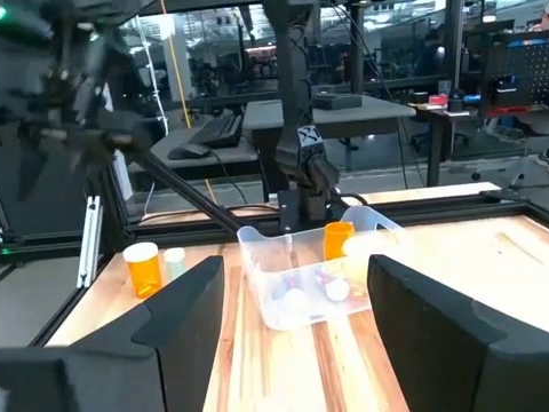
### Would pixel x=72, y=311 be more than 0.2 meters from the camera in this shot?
yes

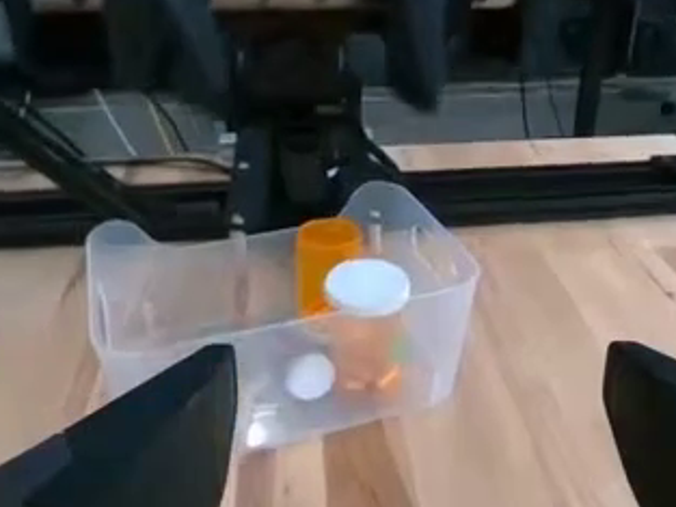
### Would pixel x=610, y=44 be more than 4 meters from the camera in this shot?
no

